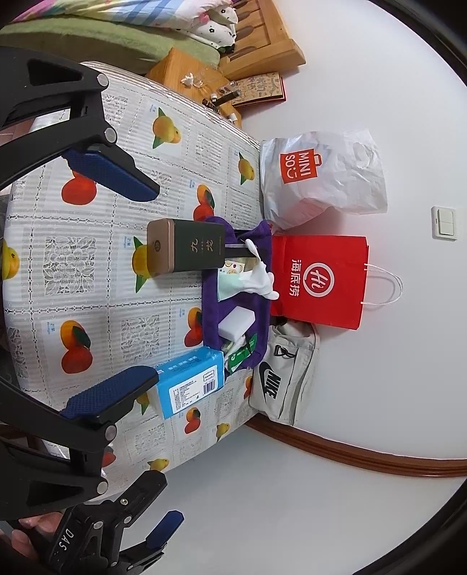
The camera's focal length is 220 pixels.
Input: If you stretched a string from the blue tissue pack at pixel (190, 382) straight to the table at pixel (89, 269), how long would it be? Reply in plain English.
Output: The table at pixel (89, 269) lies at a distance from the blue tissue pack at pixel (190, 382) of about 25.5 cm.
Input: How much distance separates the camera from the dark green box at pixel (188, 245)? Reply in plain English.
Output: The distance between the lens and the dark green box at pixel (188, 245) is 32.6 cm.
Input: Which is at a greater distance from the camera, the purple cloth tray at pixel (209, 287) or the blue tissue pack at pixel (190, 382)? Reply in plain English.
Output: Of the purple cloth tray at pixel (209, 287) and the blue tissue pack at pixel (190, 382), the one sitting further away is the purple cloth tray.
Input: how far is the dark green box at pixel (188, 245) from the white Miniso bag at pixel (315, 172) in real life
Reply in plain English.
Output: The vector from the white Miniso bag at pixel (315, 172) to the dark green box at pixel (188, 245) has a length of 33.1 cm.
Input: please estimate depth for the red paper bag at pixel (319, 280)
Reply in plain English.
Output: Looking through the camera, the red paper bag at pixel (319, 280) is about 51.2 cm away.
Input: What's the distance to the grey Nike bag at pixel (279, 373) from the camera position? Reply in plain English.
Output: Measured from the camera, the grey Nike bag at pixel (279, 373) is 57.7 cm away.
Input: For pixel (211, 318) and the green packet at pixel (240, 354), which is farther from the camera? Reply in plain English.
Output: Of the pair pixel (211, 318) and the green packet at pixel (240, 354), the one farther out is the green packet at pixel (240, 354).
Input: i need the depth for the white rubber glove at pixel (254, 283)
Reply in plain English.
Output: The white rubber glove at pixel (254, 283) is at a depth of 44.8 cm.
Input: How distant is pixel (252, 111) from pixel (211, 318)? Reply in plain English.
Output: Measured in 3D, the distance from pixel (211, 318) to pixel (252, 111) is 82.4 cm.
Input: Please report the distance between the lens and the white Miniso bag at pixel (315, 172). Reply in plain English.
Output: In camera coordinates, the white Miniso bag at pixel (315, 172) has a depth of 40.8 cm.
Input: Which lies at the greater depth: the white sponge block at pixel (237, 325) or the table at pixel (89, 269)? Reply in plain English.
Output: Between the white sponge block at pixel (237, 325) and the table at pixel (89, 269), the one lying at greater depth is the white sponge block.
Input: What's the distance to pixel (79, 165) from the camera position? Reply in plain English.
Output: Relative to the camera, pixel (79, 165) sits at a depth of 6.5 cm.
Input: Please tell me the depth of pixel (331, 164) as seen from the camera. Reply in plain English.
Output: The distance from the camera to pixel (331, 164) comes out to 38.4 cm.
